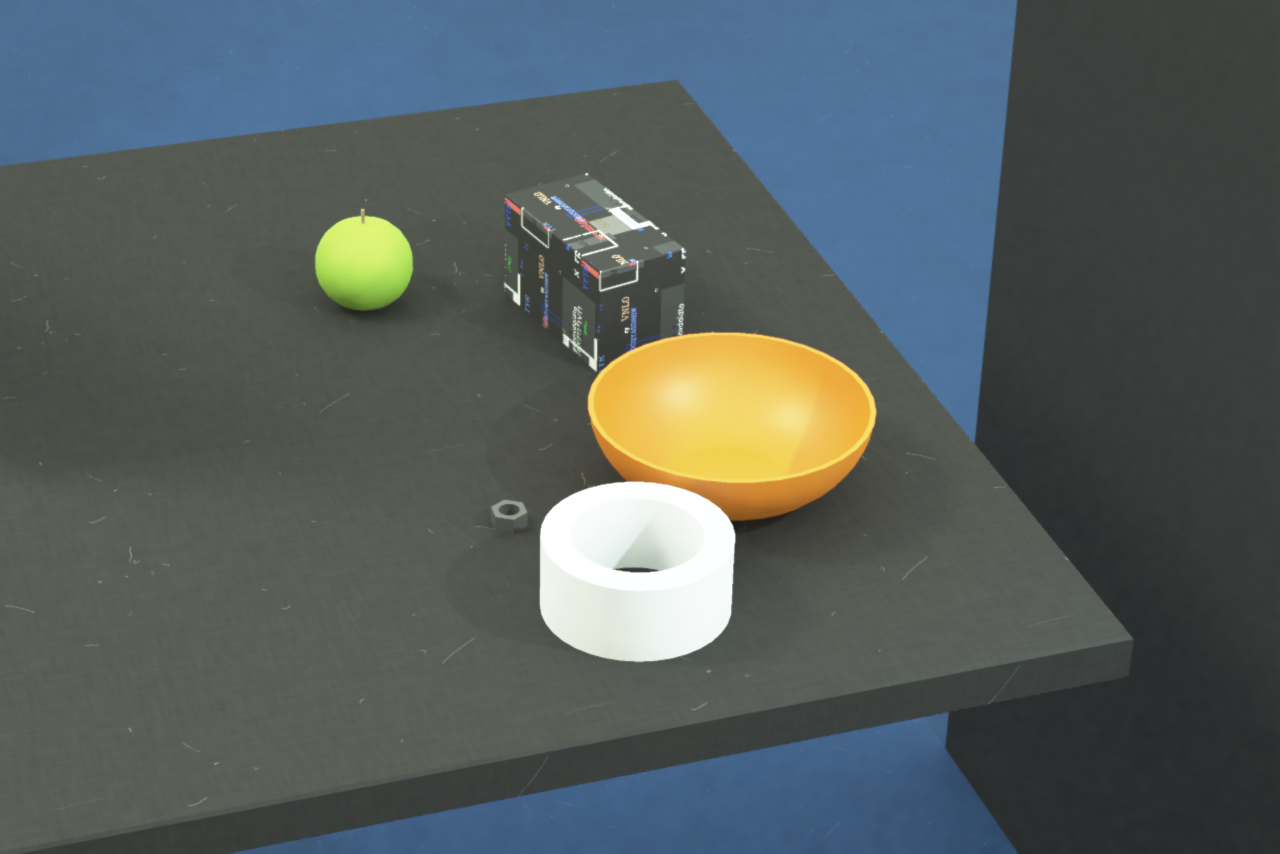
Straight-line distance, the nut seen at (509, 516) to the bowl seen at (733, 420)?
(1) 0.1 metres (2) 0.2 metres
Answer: 2
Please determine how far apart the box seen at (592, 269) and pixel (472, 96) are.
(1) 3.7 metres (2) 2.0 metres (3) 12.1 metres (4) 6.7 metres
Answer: 2
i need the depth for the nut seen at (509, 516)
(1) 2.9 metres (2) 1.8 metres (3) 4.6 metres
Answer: 2
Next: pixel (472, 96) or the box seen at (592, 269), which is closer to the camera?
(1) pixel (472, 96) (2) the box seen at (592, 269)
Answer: 2
